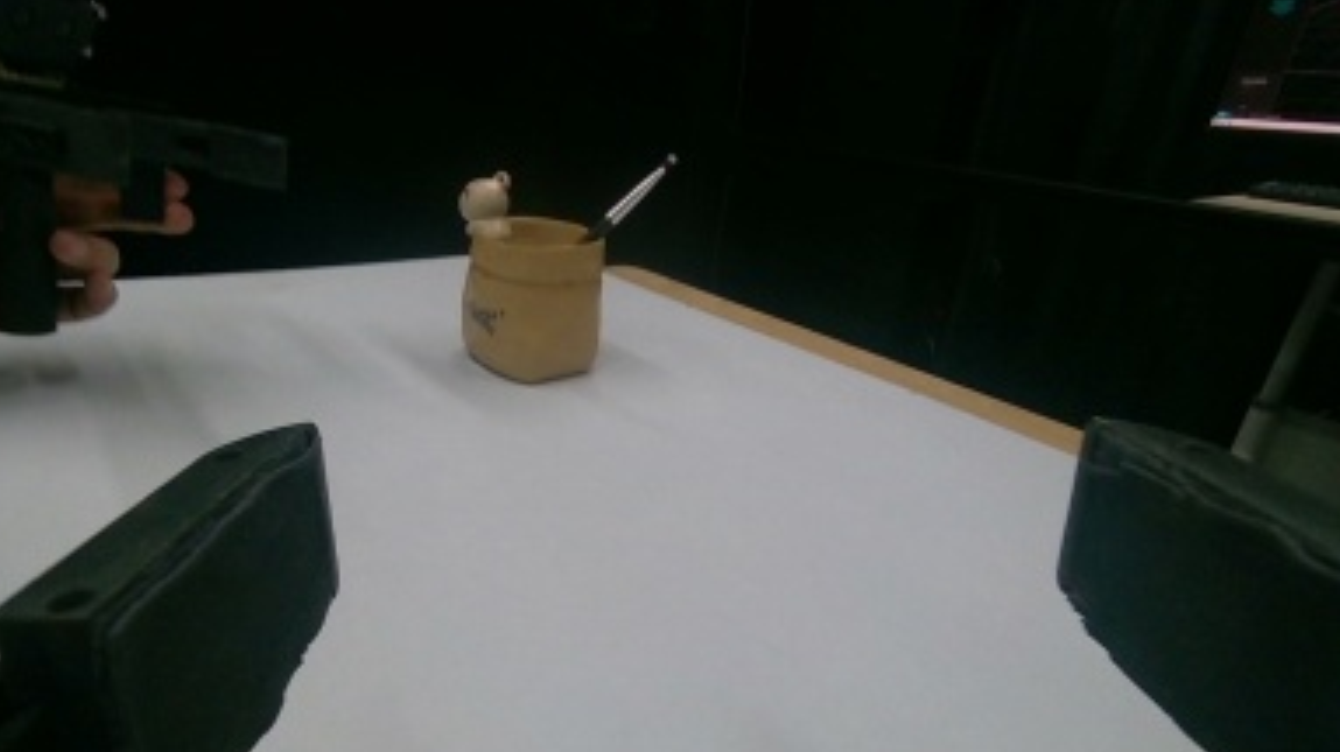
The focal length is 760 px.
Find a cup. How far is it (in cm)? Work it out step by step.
Location: (533, 281)
Edge pixels: (463, 296), (599, 304)
Apparent size = √((599 - 463)² + (304 - 296)²) = 136 px
True size ≈ 7.6 cm
Distance = focal length × true size / apparent size = 760 × 7.6 / 136 = 42.5 cm
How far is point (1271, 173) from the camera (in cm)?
145.5
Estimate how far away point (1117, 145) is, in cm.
161.4
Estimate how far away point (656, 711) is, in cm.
21.2
